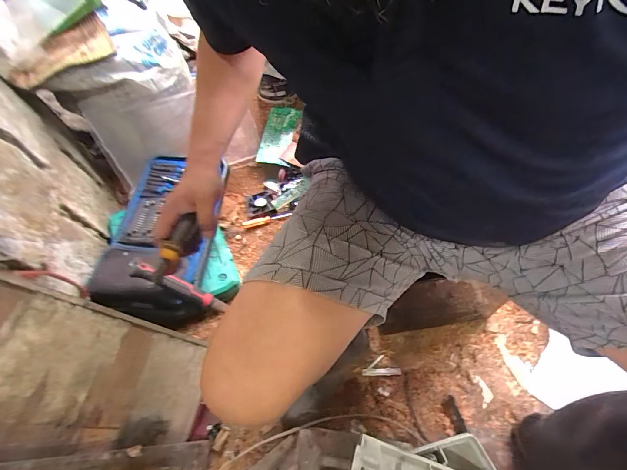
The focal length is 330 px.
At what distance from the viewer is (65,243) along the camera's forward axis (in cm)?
69.9

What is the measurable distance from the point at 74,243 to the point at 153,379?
14.32 inches

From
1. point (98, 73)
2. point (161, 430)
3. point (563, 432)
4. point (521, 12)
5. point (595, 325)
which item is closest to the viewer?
point (521, 12)

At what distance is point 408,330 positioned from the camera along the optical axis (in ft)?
2.546

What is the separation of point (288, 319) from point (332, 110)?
279 mm

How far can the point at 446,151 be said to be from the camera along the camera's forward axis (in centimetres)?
25.5

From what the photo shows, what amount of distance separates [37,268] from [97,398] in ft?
0.913

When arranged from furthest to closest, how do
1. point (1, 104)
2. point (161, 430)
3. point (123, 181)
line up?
point (123, 181) → point (1, 104) → point (161, 430)

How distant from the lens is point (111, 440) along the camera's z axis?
0.529 m

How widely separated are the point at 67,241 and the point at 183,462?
1.661 ft

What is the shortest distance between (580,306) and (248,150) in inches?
35.03

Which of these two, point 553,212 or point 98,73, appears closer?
point 553,212

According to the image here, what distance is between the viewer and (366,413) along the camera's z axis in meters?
0.675

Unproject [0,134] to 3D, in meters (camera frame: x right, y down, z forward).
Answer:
(-0.583, -0.187, 0.612)

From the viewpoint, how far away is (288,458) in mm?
634

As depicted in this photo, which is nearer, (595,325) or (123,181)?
(595,325)

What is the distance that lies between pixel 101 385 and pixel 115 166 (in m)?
0.682

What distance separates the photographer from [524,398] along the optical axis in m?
0.691

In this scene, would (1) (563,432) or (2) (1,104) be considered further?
(2) (1,104)

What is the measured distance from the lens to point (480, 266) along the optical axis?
41.6 centimetres

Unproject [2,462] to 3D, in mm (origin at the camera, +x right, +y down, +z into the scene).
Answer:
(-377, 275, 401)

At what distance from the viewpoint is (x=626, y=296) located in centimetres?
32.9

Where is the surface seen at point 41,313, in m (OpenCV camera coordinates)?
(-0.368, 0.106, 0.447)
